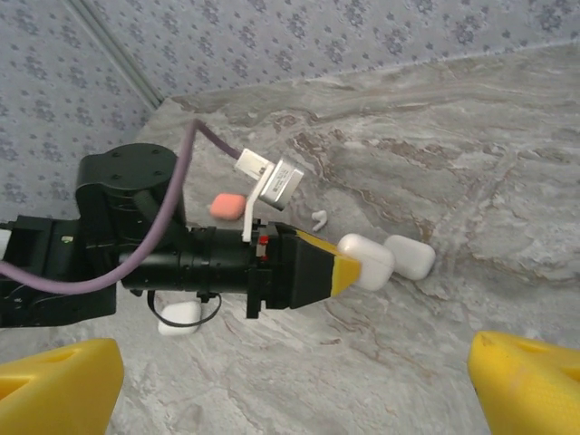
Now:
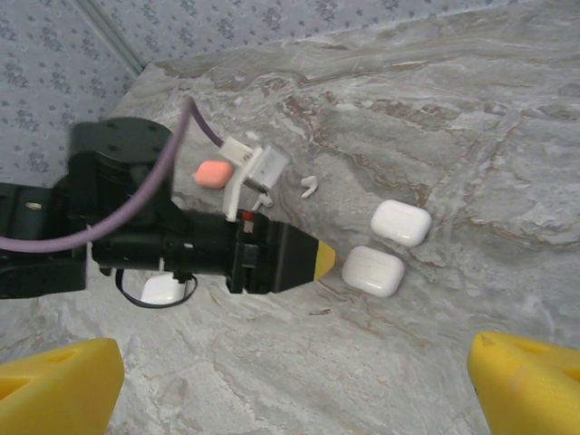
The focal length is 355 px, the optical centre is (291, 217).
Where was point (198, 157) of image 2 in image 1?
[213, 189]
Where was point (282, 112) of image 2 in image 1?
[293, 148]
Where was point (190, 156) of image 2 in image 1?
[206, 188]
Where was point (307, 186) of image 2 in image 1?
[317, 219]
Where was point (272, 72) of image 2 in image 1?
[283, 109]
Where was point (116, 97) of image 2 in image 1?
[134, 129]
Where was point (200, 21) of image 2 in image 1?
[216, 61]
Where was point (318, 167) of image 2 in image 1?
[328, 201]
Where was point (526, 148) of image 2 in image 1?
[523, 187]
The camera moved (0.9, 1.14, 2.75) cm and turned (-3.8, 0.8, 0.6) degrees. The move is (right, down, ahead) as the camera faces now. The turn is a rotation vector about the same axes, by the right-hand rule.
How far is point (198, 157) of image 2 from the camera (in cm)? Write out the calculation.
In image 1: (213, 189)
Lens distortion: small
With the camera's turn undone = (213, 189) rotated by (3.8, -0.8, -0.6) degrees = (207, 166)
Shift in x = 207 - 198 = 9 px, too small to triangulate
Depth by eye ≈ 59.8 cm
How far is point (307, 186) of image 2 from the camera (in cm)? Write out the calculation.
In image 1: (317, 219)
Lens distortion: small
With the camera's turn undone = (317, 219) rotated by (3.8, -0.8, -0.6) degrees = (312, 195)
Shift in y = 195 - 186 = 9 px, too small to triangulate
Depth by eye ≈ 46.6 cm
